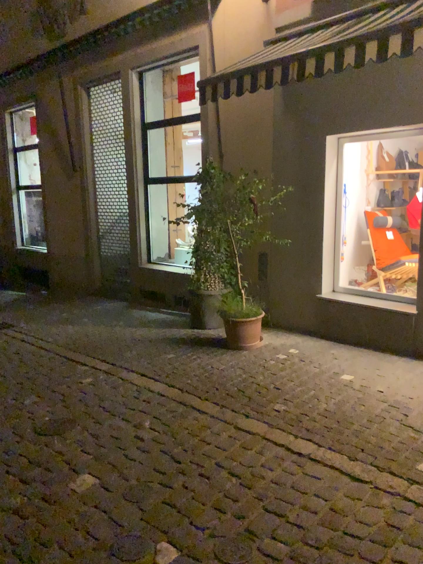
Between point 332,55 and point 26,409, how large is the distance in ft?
11.8

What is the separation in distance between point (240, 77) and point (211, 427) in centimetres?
295

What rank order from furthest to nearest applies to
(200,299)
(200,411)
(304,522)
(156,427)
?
(200,299) > (200,411) > (156,427) > (304,522)

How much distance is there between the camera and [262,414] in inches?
139

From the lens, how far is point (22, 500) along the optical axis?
257 cm

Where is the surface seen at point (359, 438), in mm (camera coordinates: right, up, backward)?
(989, -1082, -3119)

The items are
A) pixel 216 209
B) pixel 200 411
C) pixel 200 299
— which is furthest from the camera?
pixel 200 299

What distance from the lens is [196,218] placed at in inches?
182

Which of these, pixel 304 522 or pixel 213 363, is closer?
pixel 304 522

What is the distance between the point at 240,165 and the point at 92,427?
9.88 feet

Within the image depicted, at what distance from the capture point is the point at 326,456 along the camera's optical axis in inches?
116

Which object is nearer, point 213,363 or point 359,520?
point 359,520

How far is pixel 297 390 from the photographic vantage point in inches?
154

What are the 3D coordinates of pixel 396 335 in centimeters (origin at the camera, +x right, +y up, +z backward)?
(185, -59, -466)

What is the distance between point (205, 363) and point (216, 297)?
2.43ft

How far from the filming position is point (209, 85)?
4.48 metres

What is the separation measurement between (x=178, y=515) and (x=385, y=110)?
399 centimetres

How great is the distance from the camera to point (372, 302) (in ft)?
16.0

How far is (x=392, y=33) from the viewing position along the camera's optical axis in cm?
318

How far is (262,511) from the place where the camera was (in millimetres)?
2459

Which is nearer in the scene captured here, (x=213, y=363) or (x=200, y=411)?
(x=200, y=411)

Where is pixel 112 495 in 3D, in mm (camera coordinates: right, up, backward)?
(-548, -1227, -2615)

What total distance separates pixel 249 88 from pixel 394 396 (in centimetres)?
283
